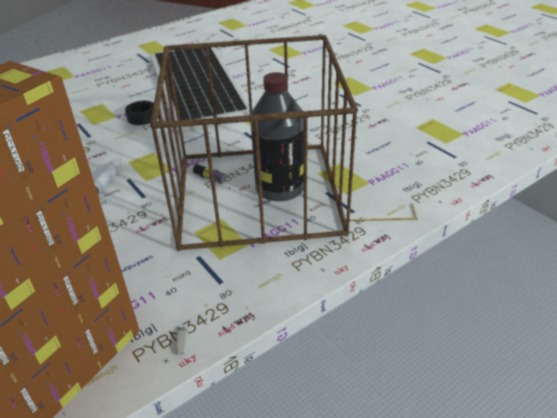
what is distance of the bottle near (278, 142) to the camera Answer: 661mm
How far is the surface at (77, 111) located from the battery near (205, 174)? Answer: 325mm
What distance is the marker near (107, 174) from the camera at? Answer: 757mm
